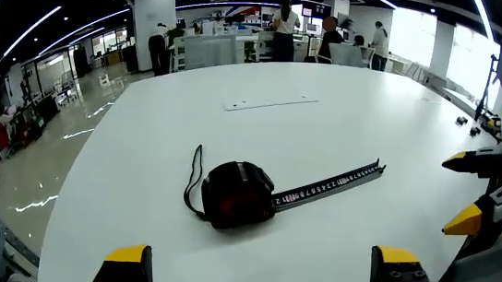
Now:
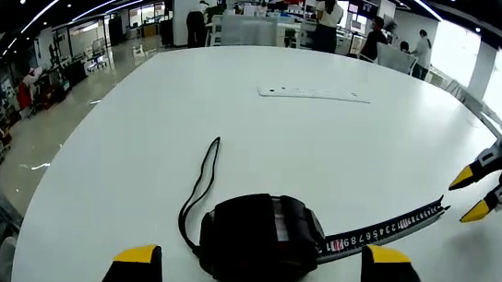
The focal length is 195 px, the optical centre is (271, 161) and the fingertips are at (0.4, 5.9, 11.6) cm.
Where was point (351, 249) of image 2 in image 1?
[301, 200]
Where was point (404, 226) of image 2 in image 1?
[343, 182]
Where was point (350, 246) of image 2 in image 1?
[300, 198]
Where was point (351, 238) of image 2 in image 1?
[299, 193]
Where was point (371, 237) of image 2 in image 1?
[315, 191]
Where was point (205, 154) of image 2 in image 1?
[192, 158]
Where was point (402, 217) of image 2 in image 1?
[340, 176]
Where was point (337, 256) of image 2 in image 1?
[291, 205]
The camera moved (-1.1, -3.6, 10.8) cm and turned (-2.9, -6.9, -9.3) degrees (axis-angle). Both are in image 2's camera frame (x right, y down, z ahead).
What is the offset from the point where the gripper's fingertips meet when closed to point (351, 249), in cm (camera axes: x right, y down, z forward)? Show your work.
In image 1: (301, 200)
Lens distortion: too large to triangulate
Depth ≈ 16.8 cm
Right of the camera ≈ 7.9 cm
Down from the camera ≈ 8.7 cm
Offset = (right, down, depth) − fingertips = (7.9, 8.7, 16.8) − (0.4, 5.9, 11.6) = (7.5, 2.8, 5.2) cm
Would closing now pinch that exact spot? no
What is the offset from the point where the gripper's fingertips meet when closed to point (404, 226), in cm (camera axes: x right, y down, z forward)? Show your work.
In image 1: (343, 182)
Lens distortion: too large to triangulate
Depth ≈ 18.4 cm
Right of the camera ≈ 16.0 cm
Down from the camera ≈ 7.7 cm
Offset = (right, down, depth) − fingertips = (16.0, 7.7, 18.4) − (0.4, 5.9, 11.6) = (15.6, 1.8, 6.8) cm
Would closing now pinch that exact spot? no
